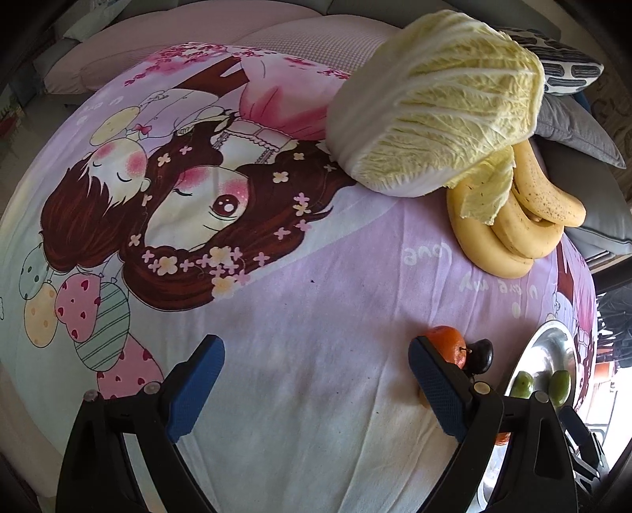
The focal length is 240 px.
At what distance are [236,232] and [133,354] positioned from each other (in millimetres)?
123

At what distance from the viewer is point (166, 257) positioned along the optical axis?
15.9 cm

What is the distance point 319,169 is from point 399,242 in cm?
9.2

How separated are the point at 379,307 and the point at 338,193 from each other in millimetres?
99

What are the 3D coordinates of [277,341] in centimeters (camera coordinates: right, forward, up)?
(-2.5, 15.6, -4.7)

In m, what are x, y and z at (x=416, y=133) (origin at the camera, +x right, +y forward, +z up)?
(0.058, 0.113, 0.079)

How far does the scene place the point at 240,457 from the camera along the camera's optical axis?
127 mm

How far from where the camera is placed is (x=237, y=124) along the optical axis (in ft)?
0.637

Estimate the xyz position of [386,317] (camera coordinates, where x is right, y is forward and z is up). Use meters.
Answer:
(0.053, 0.173, -0.035)

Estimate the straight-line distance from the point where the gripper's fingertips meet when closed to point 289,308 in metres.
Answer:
0.039

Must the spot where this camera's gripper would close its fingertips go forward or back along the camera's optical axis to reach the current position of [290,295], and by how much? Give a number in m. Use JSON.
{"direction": "forward", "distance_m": 0.036}

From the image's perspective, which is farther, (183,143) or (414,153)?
(183,143)

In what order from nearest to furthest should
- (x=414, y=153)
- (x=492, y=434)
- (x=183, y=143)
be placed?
1. (x=492, y=434)
2. (x=414, y=153)
3. (x=183, y=143)

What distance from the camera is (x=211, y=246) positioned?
0.547ft

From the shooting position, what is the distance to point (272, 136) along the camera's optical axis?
19.8 cm

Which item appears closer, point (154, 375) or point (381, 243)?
point (154, 375)

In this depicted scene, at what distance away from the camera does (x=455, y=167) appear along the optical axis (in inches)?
4.76

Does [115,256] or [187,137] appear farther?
[187,137]

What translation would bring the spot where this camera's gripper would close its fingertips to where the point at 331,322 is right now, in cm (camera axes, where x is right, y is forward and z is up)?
(1.2, 3.5, -0.1)

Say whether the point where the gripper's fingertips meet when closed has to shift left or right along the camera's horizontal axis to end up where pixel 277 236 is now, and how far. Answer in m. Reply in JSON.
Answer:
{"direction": "left", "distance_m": 0.028}

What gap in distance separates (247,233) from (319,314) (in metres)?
0.079

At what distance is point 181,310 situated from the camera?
0.150 meters

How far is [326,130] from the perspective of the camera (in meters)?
0.165

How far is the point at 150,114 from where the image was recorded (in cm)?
17.7

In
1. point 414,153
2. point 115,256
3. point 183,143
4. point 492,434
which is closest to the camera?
point 492,434

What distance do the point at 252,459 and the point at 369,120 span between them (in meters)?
0.237

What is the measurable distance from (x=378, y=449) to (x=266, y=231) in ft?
0.619
